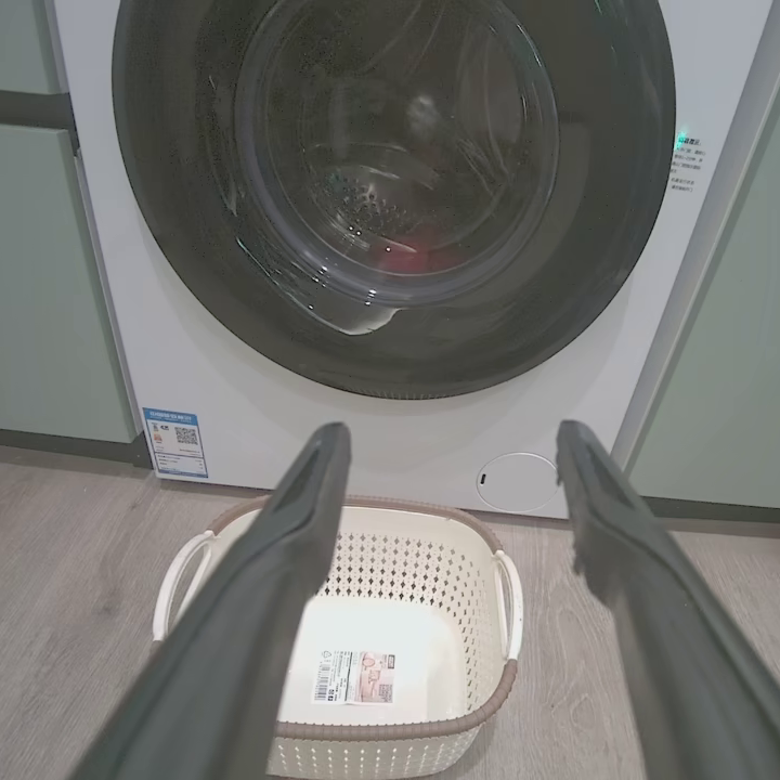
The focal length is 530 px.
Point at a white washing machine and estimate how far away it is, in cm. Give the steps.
Position in the image: (402, 174)
Opposite edges: (101, 258), (680, 258)
Apparent span = 680 - 101 = 579 px
Real span ≈ 61.6 cm
Depth = focal length · real span / apparent span = 530 · 61.6 / 579 = 56.4 cm
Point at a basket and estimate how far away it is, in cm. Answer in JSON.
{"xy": [416, 605], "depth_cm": 63.6}
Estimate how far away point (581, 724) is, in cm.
56.0
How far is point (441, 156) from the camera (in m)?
0.524
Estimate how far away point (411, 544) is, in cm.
61.0
